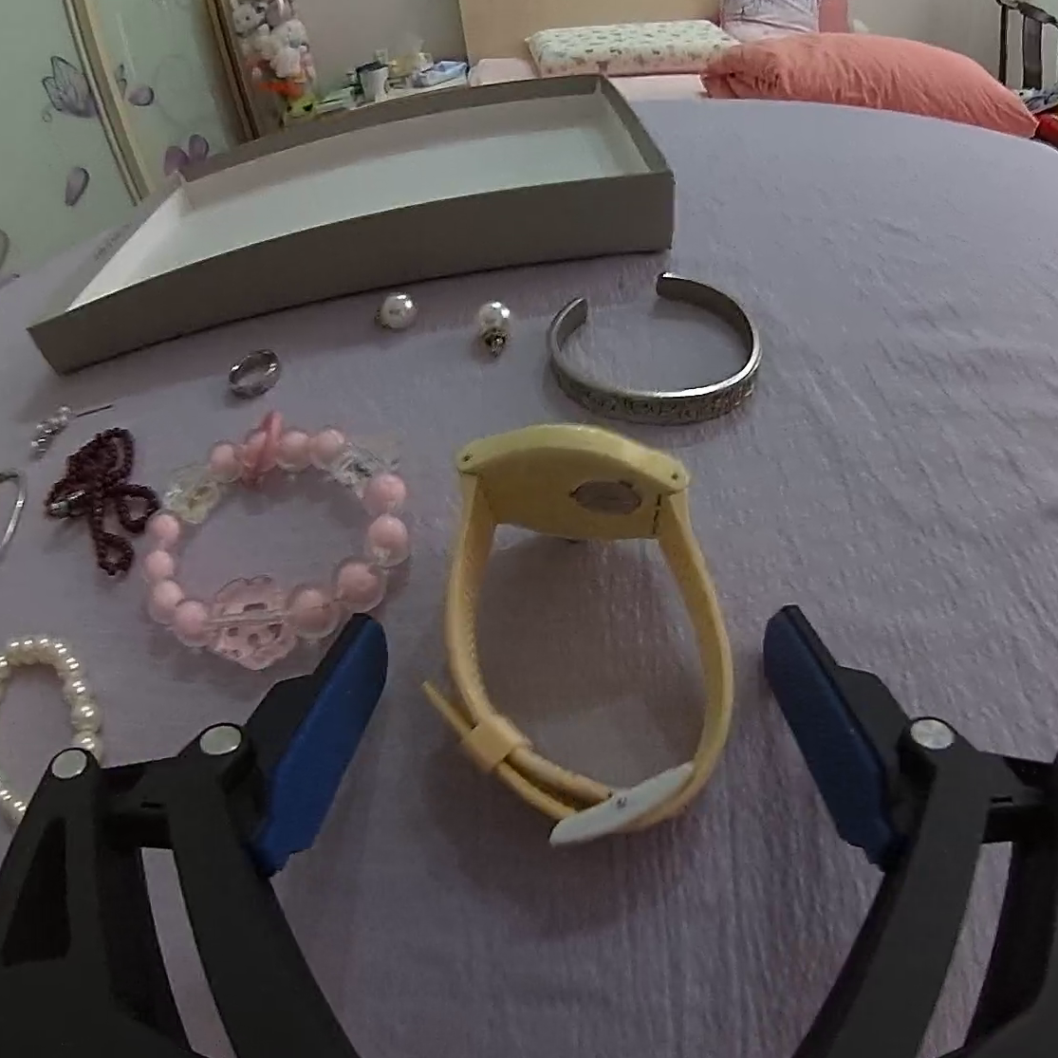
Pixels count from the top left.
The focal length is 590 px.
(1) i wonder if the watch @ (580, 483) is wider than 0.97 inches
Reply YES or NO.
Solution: YES
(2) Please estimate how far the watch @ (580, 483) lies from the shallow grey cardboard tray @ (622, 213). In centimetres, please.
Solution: approximately 13.5 centimetres
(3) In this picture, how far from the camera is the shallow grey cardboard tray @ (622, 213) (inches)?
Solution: approximately 8.2 inches
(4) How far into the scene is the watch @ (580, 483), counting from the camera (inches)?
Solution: approximately 4.7 inches
